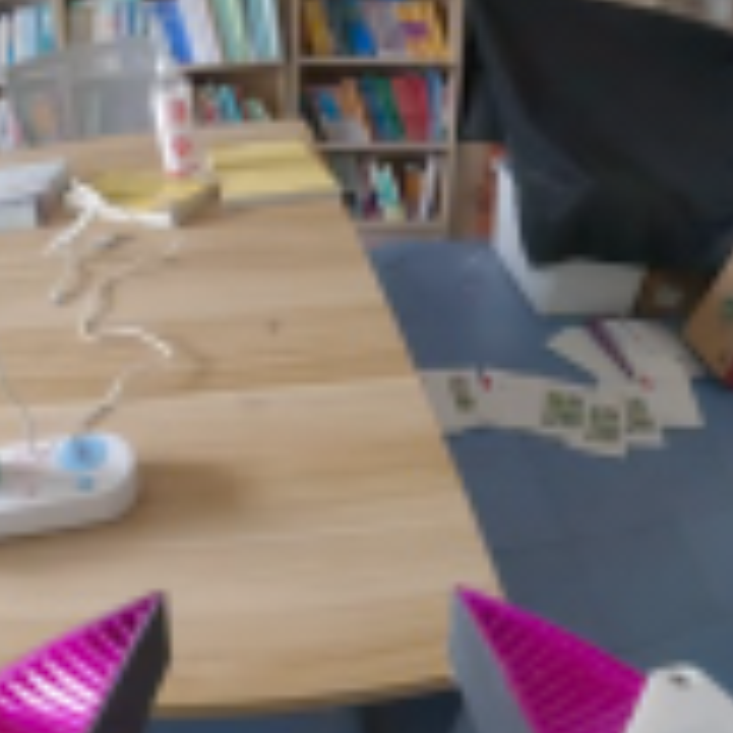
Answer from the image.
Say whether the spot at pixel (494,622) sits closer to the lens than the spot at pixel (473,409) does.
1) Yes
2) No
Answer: 1
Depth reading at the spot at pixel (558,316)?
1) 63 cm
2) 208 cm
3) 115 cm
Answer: 2
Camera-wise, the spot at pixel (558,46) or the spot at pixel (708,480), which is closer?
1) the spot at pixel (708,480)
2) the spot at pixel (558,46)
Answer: 1
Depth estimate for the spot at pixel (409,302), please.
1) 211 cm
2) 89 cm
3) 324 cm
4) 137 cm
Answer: 1
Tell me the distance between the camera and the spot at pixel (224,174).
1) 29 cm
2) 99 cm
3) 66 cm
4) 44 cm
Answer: 2
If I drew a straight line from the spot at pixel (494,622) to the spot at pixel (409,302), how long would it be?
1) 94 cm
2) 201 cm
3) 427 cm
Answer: 2
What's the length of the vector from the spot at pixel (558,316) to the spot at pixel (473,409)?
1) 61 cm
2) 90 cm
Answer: 1
